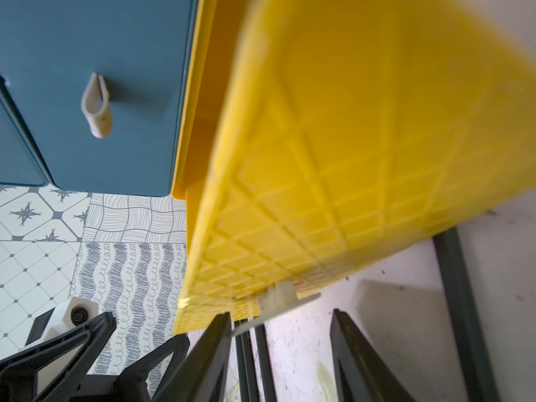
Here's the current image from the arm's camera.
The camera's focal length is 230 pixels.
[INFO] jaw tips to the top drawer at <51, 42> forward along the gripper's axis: 1.6 in
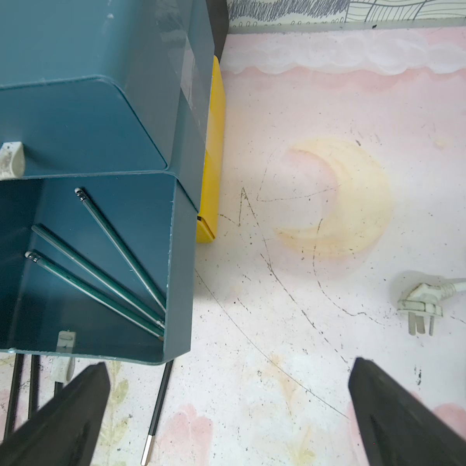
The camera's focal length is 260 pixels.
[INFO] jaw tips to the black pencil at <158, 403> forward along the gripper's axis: 4.1 in
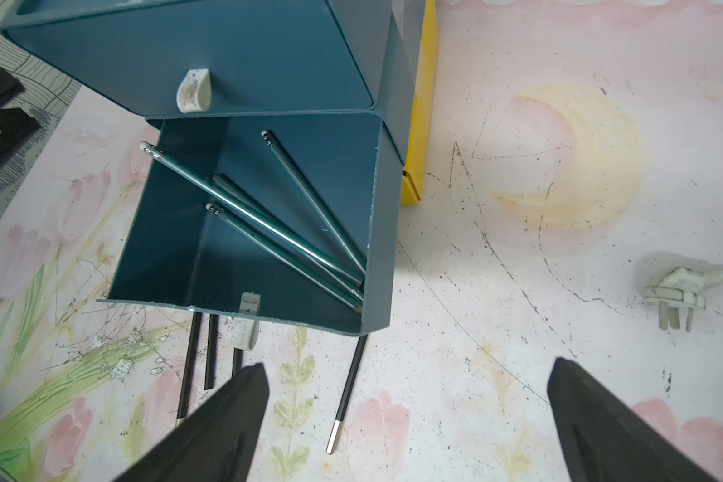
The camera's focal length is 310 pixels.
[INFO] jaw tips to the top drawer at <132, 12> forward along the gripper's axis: 3.6 in
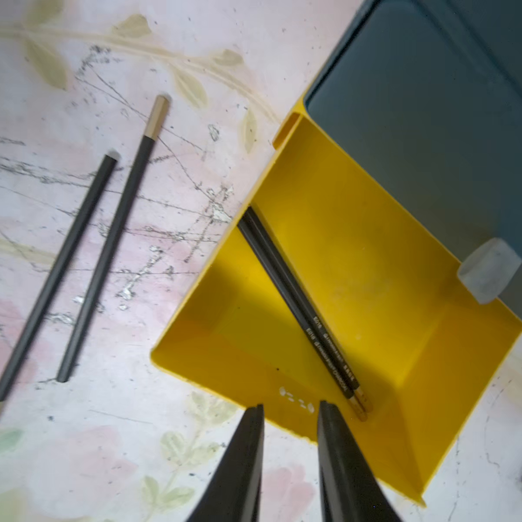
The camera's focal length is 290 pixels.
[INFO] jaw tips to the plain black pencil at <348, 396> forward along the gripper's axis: 3.7 in
